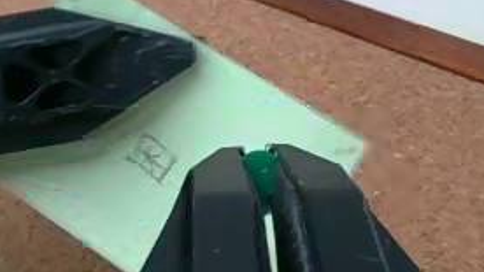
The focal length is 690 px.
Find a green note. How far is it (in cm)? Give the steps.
Position in the image: (213, 125)
Endpoints: (99, 253), (220, 55)
Size in pixels = sqrt((220 - 99)^2 + (253 - 55)^2) = 232 px
Real size: about 4.7 cm
Distance = focal length * real size / size in pixels = 690 * 4.7 / 232 = 14.0 cm
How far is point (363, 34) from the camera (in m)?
0.281
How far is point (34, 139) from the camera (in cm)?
13.7
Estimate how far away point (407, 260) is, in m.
0.072
